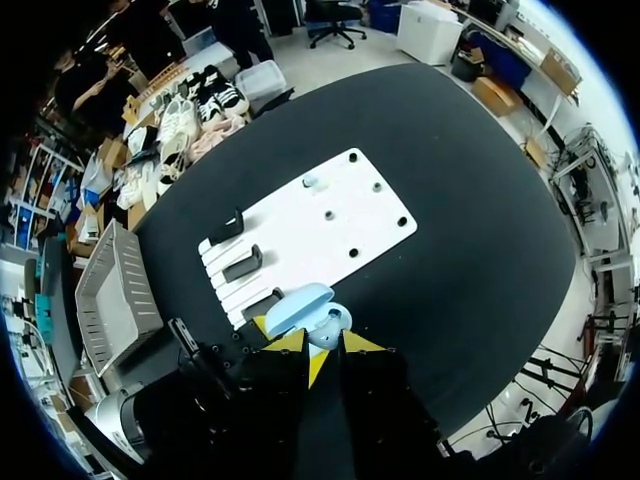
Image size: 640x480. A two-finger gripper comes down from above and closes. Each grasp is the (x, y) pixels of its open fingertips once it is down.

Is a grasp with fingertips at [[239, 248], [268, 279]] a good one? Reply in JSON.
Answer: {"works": true}

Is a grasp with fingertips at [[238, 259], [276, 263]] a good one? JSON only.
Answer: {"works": false, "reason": "slips"}

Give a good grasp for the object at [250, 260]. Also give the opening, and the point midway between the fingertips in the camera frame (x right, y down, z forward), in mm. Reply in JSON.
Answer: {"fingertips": [[241, 255], [255, 281]], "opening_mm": 42, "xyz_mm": [-104, 23, 275]}

